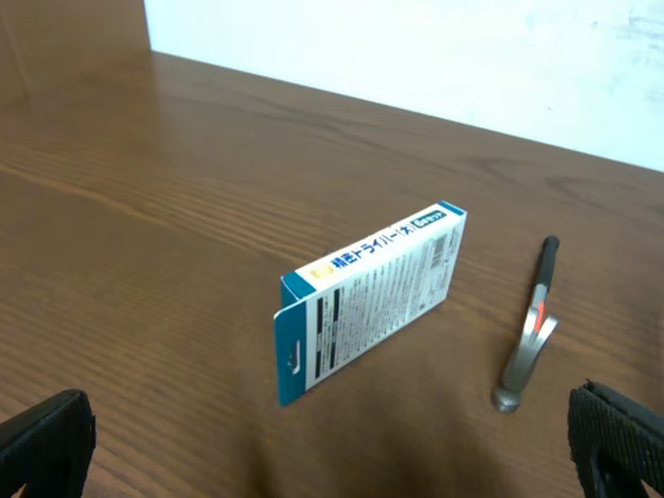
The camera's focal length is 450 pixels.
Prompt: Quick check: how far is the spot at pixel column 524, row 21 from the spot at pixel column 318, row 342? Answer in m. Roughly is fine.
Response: The distance from the spot at pixel column 524, row 21 to the spot at pixel column 318, row 342 is 0.45 meters.

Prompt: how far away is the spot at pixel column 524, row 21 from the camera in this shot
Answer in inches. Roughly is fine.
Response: The depth of the spot at pixel column 524, row 21 is 20 inches.

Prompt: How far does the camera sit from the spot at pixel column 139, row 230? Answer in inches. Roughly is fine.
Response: The camera sees the spot at pixel column 139, row 230 at a depth of 15 inches.

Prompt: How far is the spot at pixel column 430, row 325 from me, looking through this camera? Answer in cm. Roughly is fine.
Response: The spot at pixel column 430, row 325 has a depth from the camera of 32 centimeters.

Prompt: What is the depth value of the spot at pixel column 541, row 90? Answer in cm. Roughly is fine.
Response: The distance between the lens and the spot at pixel column 541, row 90 is 53 centimeters.

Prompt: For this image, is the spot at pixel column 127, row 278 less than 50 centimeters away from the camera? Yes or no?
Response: yes

